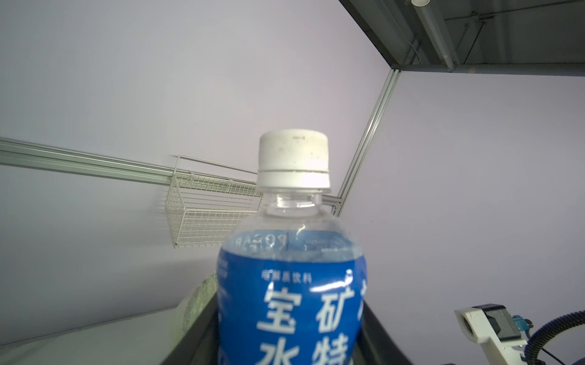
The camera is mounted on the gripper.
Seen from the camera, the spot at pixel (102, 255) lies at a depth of 0.474 m.
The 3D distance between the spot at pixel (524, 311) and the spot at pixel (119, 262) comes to 1.022 m.
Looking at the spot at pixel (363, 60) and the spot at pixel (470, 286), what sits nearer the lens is the spot at pixel (470, 286).
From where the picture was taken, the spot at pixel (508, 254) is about 0.557 m away.
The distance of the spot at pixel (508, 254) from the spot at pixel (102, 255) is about 1.029 m.
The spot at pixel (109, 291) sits 0.511 m from the camera.
